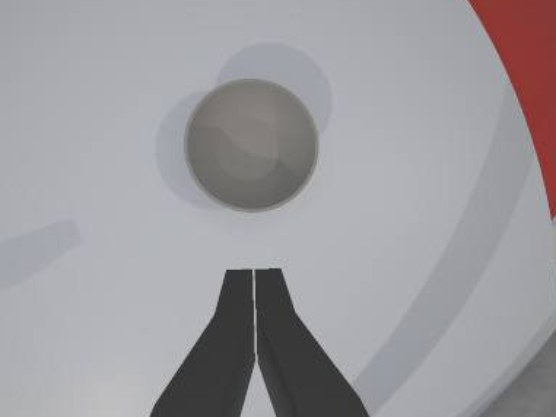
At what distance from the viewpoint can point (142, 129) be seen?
10.30 inches

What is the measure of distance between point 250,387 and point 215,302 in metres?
0.114

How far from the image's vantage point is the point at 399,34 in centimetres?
30.7

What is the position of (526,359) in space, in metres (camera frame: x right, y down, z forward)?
(0.504, 0.296, 0.427)

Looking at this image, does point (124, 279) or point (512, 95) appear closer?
point (124, 279)

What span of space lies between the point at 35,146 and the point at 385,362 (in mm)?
471

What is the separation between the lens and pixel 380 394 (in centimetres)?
34.6

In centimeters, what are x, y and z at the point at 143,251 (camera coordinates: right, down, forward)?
(-12.7, 4.1, 27.2)

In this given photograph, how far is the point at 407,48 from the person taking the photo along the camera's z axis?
0.311 meters

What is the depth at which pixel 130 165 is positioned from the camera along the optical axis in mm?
263

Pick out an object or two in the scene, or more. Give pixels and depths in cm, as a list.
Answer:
- bowl [251, 145]: 28.0 cm

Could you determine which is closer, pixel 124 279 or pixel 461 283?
pixel 124 279

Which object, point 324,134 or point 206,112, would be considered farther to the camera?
point 324,134

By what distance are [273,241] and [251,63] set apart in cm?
17.5

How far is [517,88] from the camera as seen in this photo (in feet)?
3.976

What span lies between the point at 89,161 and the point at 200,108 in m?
0.122

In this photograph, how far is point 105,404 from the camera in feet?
0.899

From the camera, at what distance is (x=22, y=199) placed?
0.785 ft
